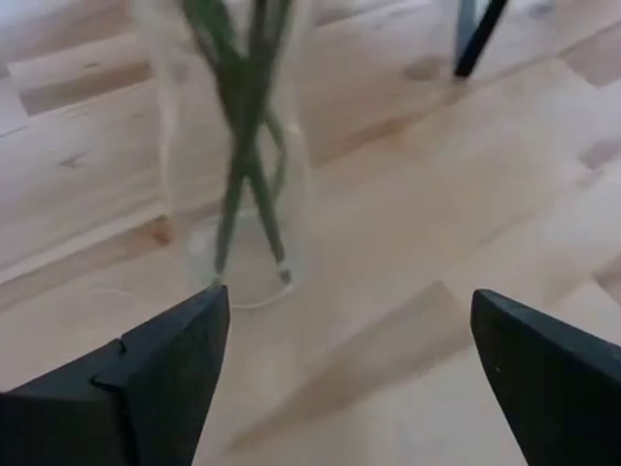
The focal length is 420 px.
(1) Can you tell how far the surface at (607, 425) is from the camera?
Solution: About 0.062 metres.
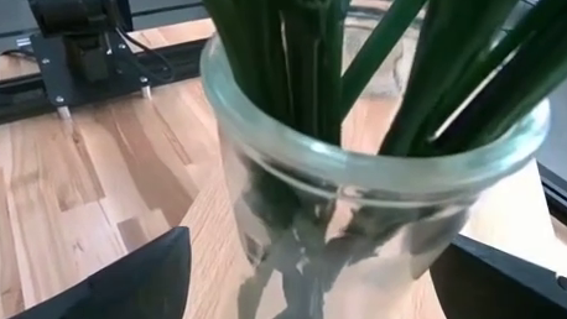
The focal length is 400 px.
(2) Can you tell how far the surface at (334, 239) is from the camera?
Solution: About 0.074 metres.
